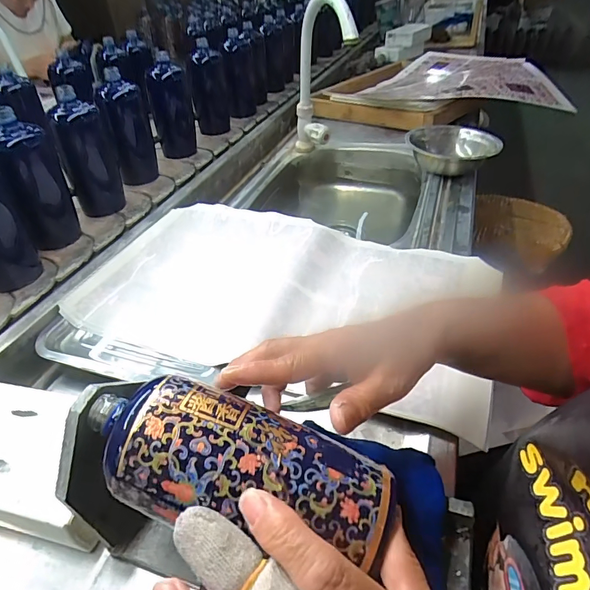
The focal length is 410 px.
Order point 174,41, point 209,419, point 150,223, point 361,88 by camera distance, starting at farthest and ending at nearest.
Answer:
point 174,41 → point 361,88 → point 150,223 → point 209,419

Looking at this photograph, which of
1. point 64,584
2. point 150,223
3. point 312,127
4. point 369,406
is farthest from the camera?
point 312,127

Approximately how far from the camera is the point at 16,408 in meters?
0.364

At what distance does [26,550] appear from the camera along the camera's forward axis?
311 millimetres

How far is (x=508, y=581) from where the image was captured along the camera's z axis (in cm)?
24.6

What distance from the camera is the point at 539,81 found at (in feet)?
3.428

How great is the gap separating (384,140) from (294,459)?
0.883m

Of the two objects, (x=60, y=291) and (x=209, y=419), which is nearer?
(x=209, y=419)

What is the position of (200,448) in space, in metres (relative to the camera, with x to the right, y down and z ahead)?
(-0.052, 0.084, 0.220)

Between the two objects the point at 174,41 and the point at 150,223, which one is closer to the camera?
the point at 150,223

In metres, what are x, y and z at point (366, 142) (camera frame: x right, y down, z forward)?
(0.161, -0.345, 0.959)

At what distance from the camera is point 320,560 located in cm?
15.8

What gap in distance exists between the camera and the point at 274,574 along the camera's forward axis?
0.516 ft

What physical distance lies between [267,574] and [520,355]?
9.98 inches

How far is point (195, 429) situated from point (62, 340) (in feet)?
1.108

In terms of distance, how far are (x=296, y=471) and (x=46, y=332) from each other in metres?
0.388

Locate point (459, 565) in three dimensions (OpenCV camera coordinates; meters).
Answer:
(0.108, 0.178, 0.270)

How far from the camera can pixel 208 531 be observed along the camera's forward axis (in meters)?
0.166

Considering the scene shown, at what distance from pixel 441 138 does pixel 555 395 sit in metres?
0.620

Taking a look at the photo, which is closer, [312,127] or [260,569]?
[260,569]

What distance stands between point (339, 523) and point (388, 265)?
1.308 feet

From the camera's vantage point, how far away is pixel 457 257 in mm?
567

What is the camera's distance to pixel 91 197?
700 millimetres
